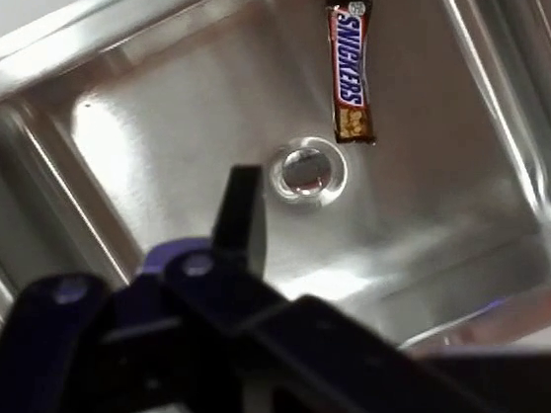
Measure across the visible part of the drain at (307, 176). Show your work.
Real span ~ 6.0 cm
Opposite edges: (306, 202), (309, 136)
Span in pixels = sqrt((309 - 306)**2 + (202 - 136)**2) = 66 px
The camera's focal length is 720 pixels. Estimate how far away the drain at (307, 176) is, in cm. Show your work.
Distance = focal length * real span / span in pixels = 720 * 6.0 / 66 = 65.5 cm
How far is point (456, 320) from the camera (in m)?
0.590
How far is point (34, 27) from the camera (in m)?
0.447
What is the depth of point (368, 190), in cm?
62.8
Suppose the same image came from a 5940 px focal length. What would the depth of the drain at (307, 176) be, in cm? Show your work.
Distance = focal length * real span / span in pixels = 5940 * 6.0 / 66 = 540.0 cm
